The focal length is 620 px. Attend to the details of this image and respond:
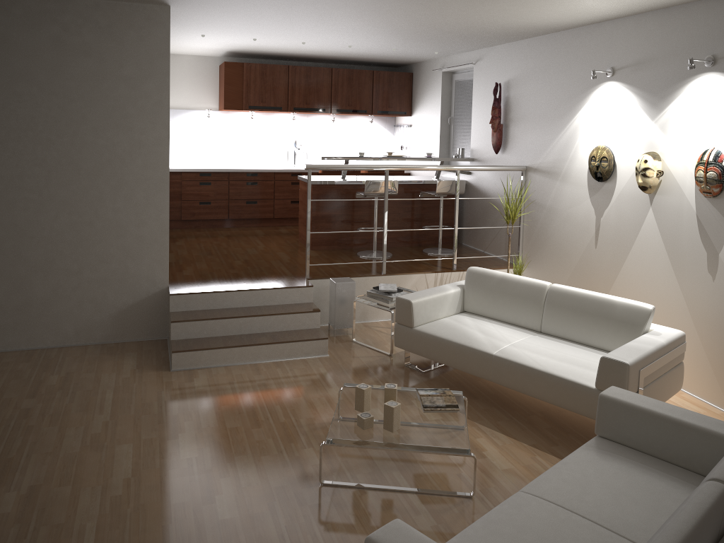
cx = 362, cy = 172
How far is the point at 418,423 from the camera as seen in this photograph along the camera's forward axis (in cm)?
335

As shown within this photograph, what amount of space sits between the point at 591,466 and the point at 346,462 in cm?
133

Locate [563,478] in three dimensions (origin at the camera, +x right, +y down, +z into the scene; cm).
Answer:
(85, 128, 260)

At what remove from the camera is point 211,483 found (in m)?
3.17

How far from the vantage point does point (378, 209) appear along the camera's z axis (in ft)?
23.7

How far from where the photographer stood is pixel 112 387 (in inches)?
169

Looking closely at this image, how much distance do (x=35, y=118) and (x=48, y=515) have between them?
3020 millimetres

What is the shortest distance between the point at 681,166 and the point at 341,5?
9.26 feet

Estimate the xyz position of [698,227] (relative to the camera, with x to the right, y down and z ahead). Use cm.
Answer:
(237, 39, 437)

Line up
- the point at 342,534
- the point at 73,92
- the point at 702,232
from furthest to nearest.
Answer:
the point at 73,92
the point at 702,232
the point at 342,534

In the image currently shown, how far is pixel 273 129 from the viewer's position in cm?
909

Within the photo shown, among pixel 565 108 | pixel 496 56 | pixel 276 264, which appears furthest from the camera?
pixel 496 56

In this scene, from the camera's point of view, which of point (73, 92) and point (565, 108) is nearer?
point (73, 92)

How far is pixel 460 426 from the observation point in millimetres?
3328

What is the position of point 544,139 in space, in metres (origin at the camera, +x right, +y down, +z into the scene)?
(1.79, -0.32, 6.06)

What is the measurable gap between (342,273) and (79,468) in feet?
9.80

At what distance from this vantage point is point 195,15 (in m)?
5.54

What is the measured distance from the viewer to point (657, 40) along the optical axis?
472 centimetres

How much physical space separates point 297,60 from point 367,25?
3.34 m

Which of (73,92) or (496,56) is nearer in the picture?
(73,92)

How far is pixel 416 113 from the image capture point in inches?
353

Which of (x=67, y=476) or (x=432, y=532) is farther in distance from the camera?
(x=67, y=476)

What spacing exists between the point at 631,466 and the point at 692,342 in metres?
2.09
